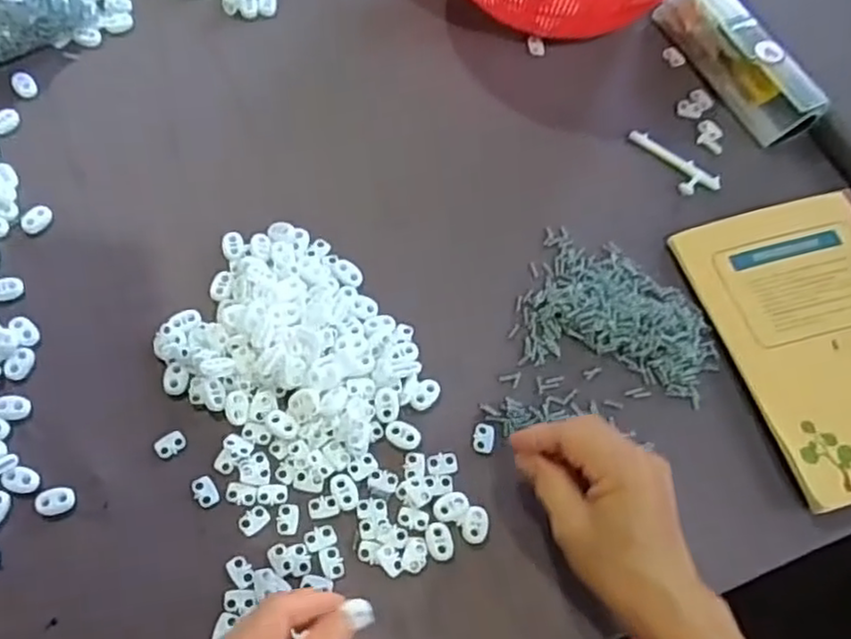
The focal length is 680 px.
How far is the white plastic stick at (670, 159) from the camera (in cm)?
51.4
